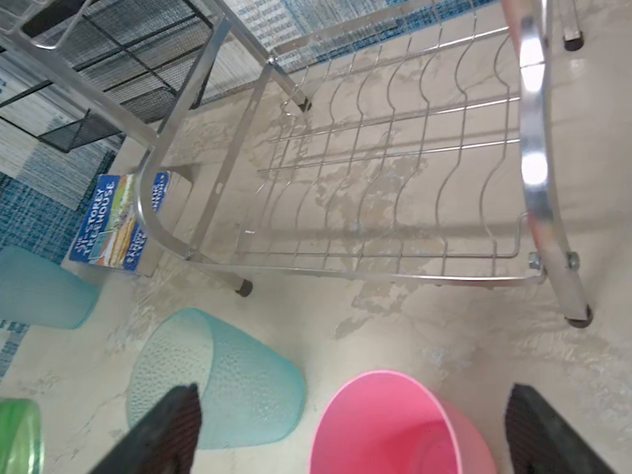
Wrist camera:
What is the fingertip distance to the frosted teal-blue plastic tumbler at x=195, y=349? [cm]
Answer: About 21.2 cm
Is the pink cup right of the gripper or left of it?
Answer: Right
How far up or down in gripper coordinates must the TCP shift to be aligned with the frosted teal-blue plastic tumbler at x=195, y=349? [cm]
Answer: 12.9 cm down
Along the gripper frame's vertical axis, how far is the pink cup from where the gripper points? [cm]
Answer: 19.3 cm down
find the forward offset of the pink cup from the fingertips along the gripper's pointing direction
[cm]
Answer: About 10.4 cm
